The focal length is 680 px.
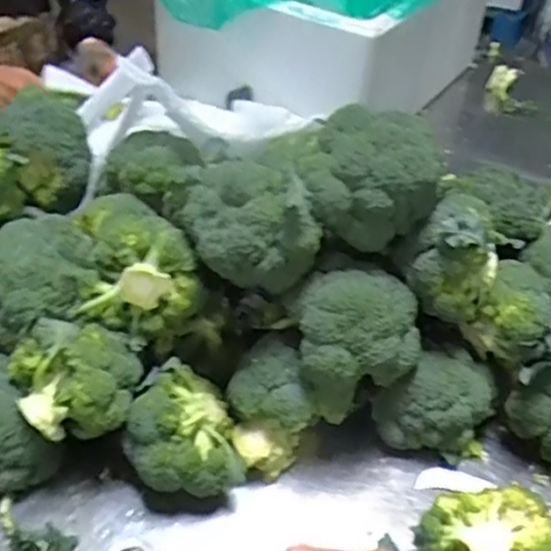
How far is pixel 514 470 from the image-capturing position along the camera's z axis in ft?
2.226

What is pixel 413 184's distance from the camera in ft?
1.887

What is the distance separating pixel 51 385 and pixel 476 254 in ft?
1.286

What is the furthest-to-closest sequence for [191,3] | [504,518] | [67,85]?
[191,3], [67,85], [504,518]

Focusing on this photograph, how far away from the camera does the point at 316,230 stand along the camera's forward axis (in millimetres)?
581

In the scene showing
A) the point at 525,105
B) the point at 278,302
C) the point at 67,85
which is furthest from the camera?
the point at 525,105

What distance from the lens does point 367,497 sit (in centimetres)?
68.4

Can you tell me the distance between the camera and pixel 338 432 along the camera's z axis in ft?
2.184

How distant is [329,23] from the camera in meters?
0.963

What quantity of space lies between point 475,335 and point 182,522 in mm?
341

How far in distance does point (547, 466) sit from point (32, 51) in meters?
0.948

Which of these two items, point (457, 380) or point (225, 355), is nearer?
point (457, 380)

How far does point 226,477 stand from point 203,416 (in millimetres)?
58

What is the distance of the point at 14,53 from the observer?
102.5 cm

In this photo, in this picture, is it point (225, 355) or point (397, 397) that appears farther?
point (225, 355)

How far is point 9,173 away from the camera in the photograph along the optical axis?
2.301ft

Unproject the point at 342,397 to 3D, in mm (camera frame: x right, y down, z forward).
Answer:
(64, 116, 646)

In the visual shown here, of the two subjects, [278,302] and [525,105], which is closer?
[278,302]

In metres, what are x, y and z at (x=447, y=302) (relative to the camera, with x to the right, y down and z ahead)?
(0.160, 0.025, 0.628)

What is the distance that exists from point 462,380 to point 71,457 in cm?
38.0

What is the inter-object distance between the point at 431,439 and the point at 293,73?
70.0 centimetres

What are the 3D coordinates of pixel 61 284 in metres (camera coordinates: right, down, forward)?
(-0.202, 0.009, 0.644)

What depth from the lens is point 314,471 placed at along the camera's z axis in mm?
677
